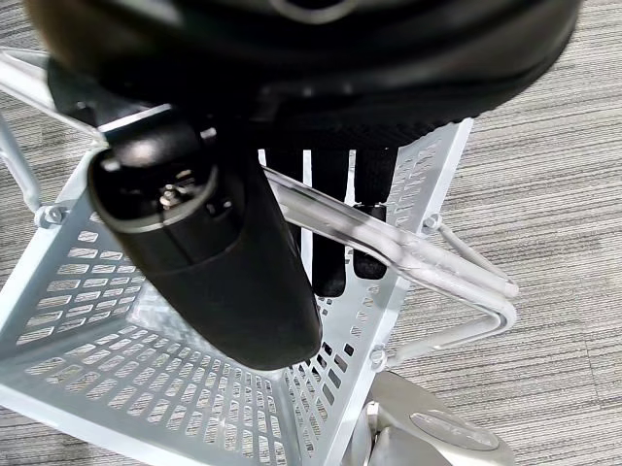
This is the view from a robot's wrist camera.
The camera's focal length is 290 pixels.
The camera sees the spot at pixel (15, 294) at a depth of 19 centimetres.
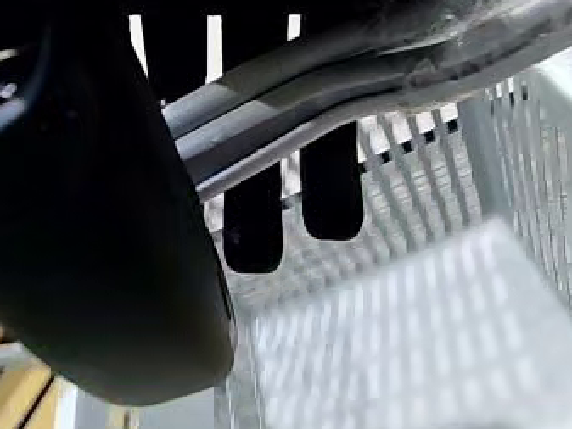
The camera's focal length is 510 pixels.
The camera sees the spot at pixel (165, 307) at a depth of 6 centimetres.
